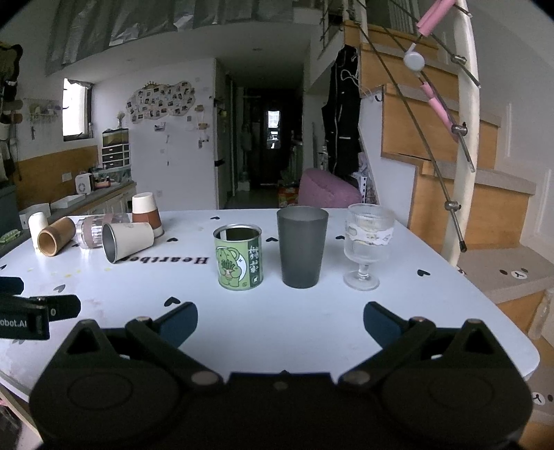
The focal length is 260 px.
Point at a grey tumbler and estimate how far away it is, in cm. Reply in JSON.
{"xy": [303, 225], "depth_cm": 33.8}
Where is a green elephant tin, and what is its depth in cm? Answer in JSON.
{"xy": [237, 242], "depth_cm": 35.0}
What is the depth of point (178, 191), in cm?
289.5
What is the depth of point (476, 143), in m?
0.393
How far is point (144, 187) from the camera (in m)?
2.845
